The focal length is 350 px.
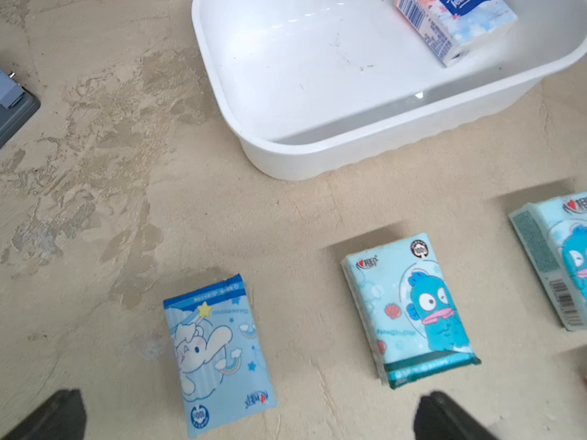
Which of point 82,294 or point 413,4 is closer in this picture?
point 82,294

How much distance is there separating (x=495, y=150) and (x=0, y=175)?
0.381 m

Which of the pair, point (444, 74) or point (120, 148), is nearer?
point (120, 148)

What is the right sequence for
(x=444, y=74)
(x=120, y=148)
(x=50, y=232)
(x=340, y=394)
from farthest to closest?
1. (x=444, y=74)
2. (x=120, y=148)
3. (x=50, y=232)
4. (x=340, y=394)

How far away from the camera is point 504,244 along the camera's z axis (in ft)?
0.829

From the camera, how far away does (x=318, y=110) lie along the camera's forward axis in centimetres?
27.5

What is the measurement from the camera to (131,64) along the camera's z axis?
29.1cm

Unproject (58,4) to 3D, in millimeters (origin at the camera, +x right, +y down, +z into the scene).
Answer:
(-230, -198, 312)

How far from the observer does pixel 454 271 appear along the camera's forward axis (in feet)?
0.806

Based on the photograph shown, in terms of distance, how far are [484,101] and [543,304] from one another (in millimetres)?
125

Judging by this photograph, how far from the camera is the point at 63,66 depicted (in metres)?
0.290

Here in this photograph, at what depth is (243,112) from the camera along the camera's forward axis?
10.78 inches

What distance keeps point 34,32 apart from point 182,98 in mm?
171

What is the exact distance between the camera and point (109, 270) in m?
0.237

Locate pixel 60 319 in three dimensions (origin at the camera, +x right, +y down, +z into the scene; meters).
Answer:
(-0.160, 0.064, 0.226)

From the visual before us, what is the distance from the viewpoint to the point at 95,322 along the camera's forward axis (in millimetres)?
226

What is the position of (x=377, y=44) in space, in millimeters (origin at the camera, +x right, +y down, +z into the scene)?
(67, -137, 296)

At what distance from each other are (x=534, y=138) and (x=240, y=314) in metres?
0.243

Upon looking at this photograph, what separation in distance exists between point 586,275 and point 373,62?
19.3cm

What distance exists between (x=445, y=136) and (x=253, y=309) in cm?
18.5

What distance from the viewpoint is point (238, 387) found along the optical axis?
19.3cm

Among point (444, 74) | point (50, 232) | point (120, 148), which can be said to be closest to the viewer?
point (50, 232)
